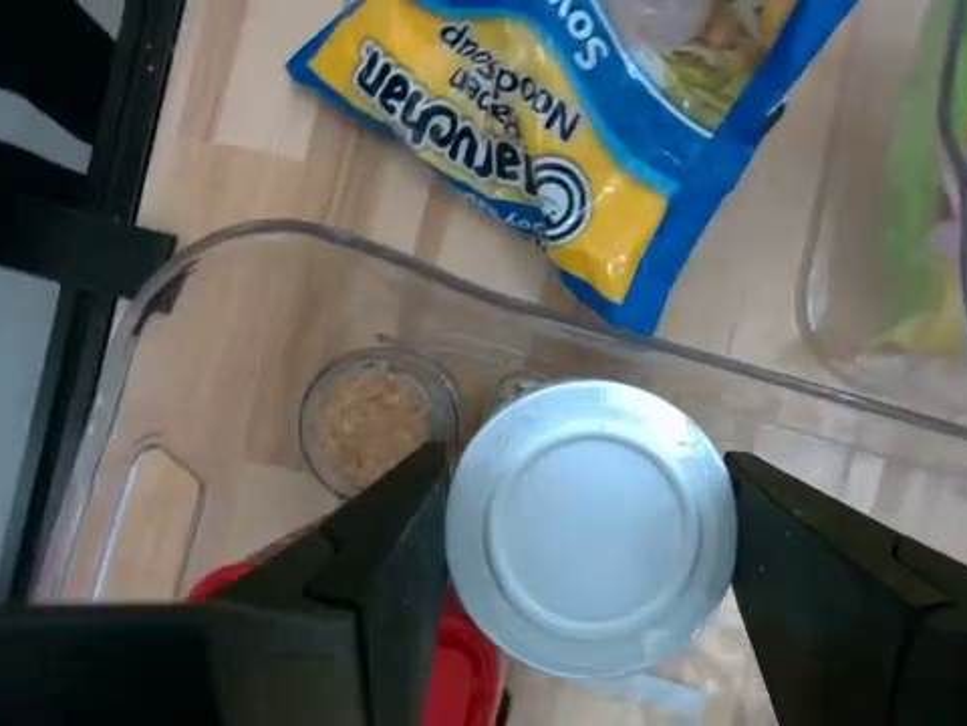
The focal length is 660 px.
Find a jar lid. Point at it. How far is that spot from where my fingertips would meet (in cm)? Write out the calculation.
Where the fingertips would meet: pixel (592, 476), depth: about 10.9 cm
Jar lid: pixel (593, 533), depth: about 9.4 cm
Ahead = object depth - fingertip depth = 9.4 - 10.9 = -1.5 cm
Right of the fingertips: about -0.1 cm
Down from the fingertips: about 0.6 cm
Total distance = sqrt(ahead^2 + right^2 + down^2) = sqrt((-1.5)^2 + (-0.1)^2 + 0.6^2) = 1.6 cm
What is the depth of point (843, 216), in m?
0.203
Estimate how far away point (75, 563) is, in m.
0.223
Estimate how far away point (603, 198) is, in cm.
17.6
